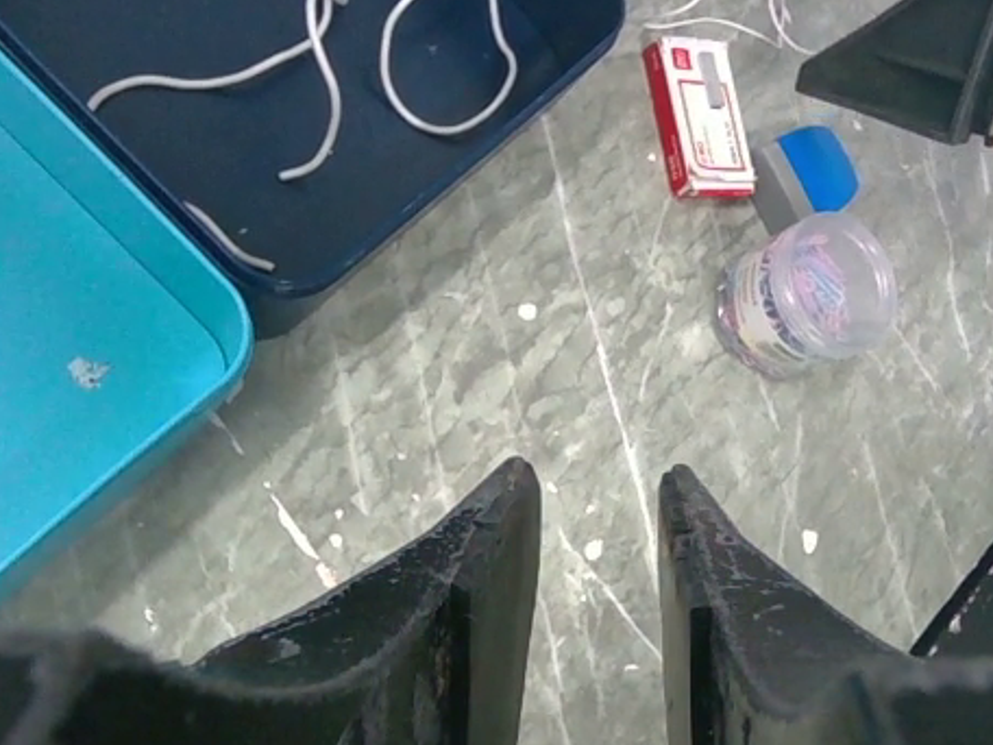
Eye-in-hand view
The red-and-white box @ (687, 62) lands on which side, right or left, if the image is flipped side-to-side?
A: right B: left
B
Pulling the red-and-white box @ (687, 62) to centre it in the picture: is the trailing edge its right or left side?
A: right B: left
A
